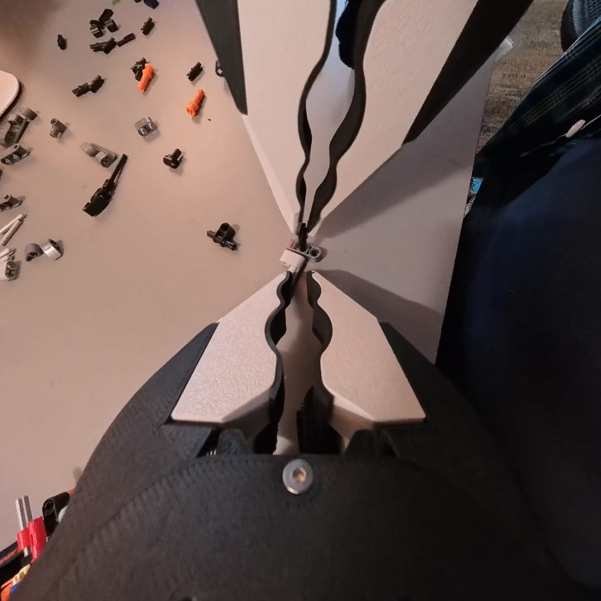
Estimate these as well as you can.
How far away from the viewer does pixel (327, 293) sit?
11.2 cm
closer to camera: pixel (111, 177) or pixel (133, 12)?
pixel (111, 177)
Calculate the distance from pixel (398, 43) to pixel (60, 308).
24.5 cm
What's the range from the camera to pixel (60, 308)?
18.4 cm
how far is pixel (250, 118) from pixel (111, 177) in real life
17.7 cm
